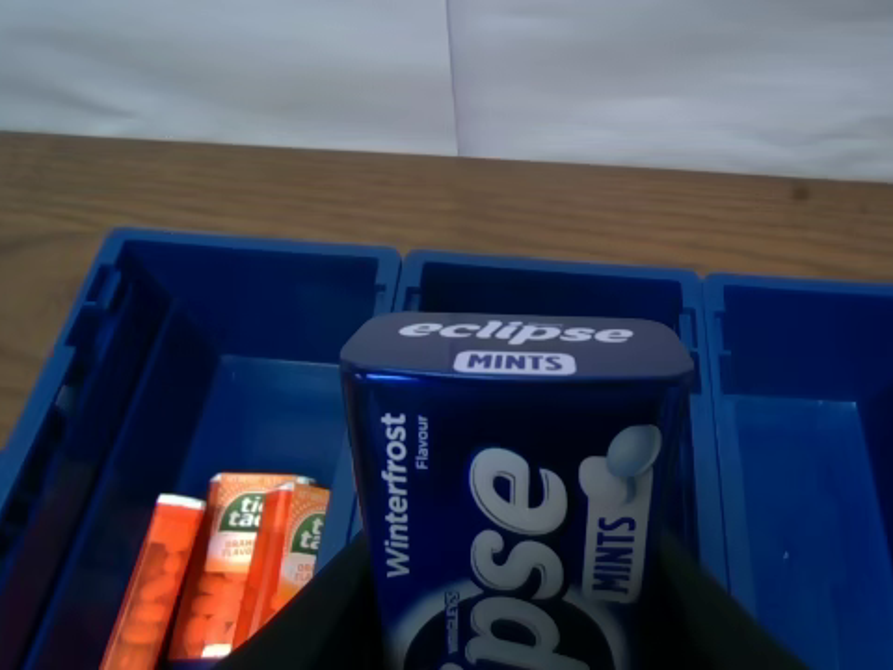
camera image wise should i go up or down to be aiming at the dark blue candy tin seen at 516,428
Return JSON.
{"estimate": "up"}
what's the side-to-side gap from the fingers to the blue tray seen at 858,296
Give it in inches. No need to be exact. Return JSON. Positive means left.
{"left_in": -4}
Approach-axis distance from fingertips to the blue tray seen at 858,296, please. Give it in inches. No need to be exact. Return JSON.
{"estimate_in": 5}
